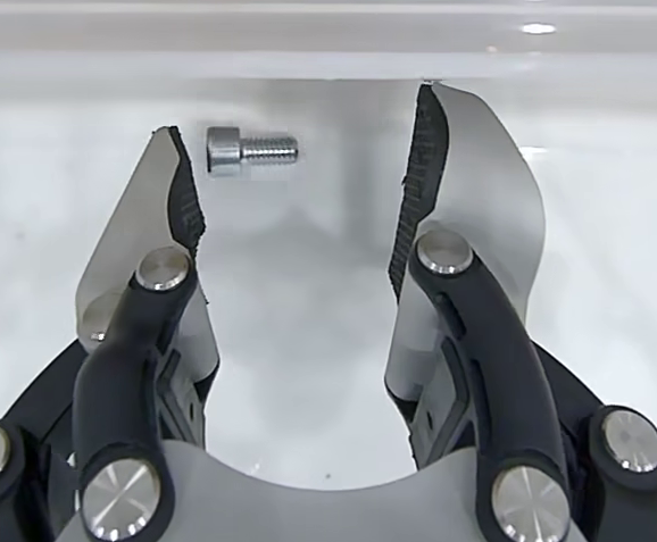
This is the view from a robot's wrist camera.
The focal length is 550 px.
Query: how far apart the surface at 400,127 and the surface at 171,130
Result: Roughly 55 millimetres.
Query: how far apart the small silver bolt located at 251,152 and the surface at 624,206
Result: Roughly 99 millimetres.
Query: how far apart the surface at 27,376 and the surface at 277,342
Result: Roughly 67 millimetres.
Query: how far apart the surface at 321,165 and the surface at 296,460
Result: Roughly 82 millimetres.
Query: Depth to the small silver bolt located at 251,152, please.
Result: Around 133 millimetres.
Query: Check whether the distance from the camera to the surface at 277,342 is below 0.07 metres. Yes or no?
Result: No
